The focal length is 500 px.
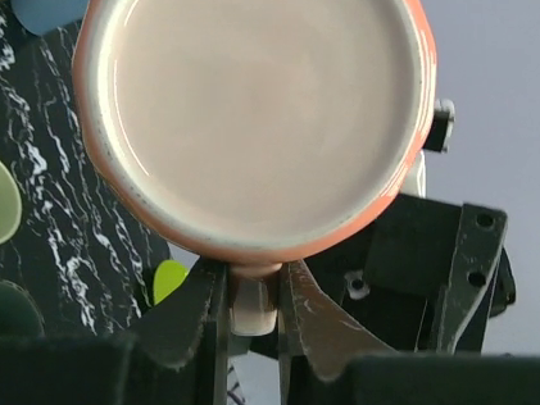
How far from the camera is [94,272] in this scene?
2.103 feet

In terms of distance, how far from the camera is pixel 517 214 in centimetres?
77.5

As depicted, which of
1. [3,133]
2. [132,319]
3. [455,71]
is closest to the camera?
[3,133]

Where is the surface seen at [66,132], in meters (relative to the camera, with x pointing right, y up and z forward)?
(-0.286, 0.098, 0.693)

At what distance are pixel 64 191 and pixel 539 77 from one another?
71.4 cm

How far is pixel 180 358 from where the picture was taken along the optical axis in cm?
6.6

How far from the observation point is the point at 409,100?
105 mm

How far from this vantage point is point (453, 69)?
79.6 cm

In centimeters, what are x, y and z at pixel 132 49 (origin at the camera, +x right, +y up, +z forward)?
(-2.9, 3.2, 10.3)

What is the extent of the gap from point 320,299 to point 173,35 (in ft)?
0.203

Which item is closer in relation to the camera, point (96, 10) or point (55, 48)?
point (96, 10)

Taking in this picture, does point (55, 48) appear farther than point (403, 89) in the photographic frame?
Yes

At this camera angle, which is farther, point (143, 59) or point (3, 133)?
point (3, 133)

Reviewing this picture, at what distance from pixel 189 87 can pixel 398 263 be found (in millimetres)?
176

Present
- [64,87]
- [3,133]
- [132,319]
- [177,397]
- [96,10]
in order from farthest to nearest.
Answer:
1. [64,87]
2. [132,319]
3. [3,133]
4. [96,10]
5. [177,397]

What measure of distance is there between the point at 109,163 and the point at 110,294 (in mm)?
596

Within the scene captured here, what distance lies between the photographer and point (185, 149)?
10.7cm

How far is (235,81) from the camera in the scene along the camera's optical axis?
105mm

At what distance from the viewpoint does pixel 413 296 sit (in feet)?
0.819

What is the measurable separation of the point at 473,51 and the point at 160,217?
0.801 meters

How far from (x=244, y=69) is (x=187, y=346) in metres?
0.058

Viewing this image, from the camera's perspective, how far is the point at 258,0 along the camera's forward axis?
0.337ft

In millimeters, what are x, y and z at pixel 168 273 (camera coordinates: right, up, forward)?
(-161, -112, 792)
